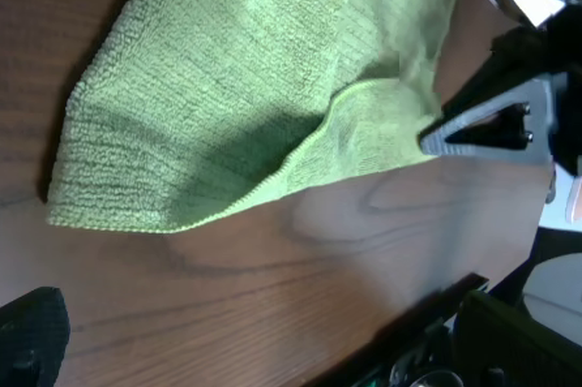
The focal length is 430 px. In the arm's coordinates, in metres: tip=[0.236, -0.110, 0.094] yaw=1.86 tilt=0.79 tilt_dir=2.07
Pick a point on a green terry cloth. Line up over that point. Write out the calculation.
Green terry cloth: pixel (251, 97)
Where the gripper would land: (60, 184)
Error right in the picture: about 0.103 m
Error up in the picture: about 0.026 m
Picture right, in the arm's axes = (cos(yaw), sin(yaw)) = (cos(1.86), sin(1.86)) = (-0.285, 0.958)
Picture up, in the arm's axes = (-sin(yaw), cos(yaw)) = (-0.958, -0.285)
Move = error right * picture right + error up * picture up = 0.103 * (-0.285, 0.958) + 0.026 * (-0.958, -0.285) = (-0.054, 0.091) m
Goal = tip + move = (0.236, -0.110) + (-0.054, 0.091) = (0.182, -0.019) m
Distance to move = sqrt((-0.054)^2 + 0.091^2) = 0.106 m
Lined up to begin with (within 0.02 m)? 0.106 >= 0.02, so no
